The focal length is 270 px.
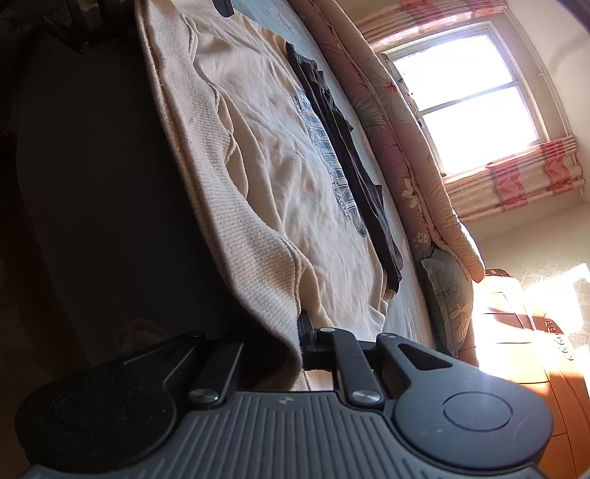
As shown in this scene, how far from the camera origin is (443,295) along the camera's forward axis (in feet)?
2.929

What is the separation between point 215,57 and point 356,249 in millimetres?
247

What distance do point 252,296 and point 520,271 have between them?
2.173 metres

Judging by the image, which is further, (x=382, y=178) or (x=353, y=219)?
(x=382, y=178)

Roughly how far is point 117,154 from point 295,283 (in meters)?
0.103

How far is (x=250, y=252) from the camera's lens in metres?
0.103

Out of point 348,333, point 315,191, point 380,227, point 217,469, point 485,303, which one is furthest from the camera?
point 485,303

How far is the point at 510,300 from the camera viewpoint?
3.664 ft

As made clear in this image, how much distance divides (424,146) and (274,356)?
1102 mm

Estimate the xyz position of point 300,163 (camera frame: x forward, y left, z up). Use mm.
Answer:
(236, -13, 80)

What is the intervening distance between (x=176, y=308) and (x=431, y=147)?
2762 millimetres

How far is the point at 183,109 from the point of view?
0.284 feet

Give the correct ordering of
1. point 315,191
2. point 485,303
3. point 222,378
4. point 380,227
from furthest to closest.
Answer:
point 485,303 > point 380,227 > point 315,191 > point 222,378

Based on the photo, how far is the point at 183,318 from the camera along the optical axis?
11.1 centimetres

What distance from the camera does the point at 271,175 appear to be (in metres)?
0.200

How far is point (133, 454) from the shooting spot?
33 millimetres

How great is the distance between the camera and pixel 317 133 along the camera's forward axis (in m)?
0.339

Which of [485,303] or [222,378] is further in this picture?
[485,303]

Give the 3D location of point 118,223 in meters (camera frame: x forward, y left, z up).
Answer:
(0.103, 0.072, 0.013)

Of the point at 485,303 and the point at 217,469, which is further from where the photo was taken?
the point at 485,303

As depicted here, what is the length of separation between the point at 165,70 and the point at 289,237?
0.135 meters

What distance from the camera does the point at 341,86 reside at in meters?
0.945

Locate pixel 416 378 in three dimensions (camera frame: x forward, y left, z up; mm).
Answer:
(60, -34, -32)
